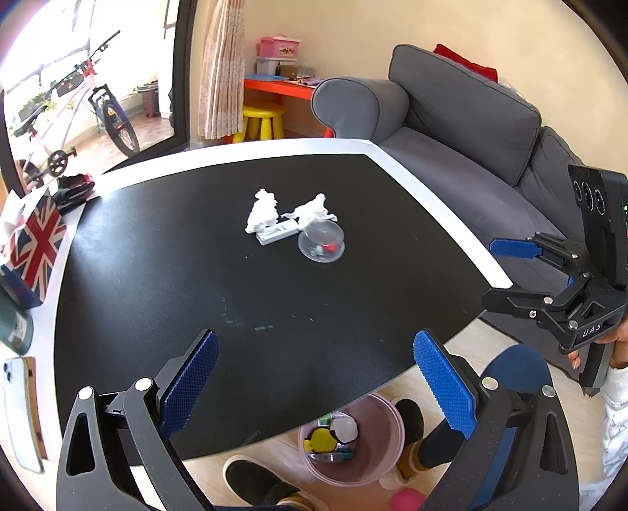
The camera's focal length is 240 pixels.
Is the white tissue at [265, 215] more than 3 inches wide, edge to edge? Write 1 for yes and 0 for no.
0
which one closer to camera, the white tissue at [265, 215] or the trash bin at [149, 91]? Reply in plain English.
Looking at the white tissue at [265, 215] and the trash bin at [149, 91], what sits nearer the lens is the white tissue.
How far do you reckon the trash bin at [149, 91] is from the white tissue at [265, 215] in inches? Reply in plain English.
Between the trash bin at [149, 91] and the white tissue at [265, 215], the distance is 97 inches.
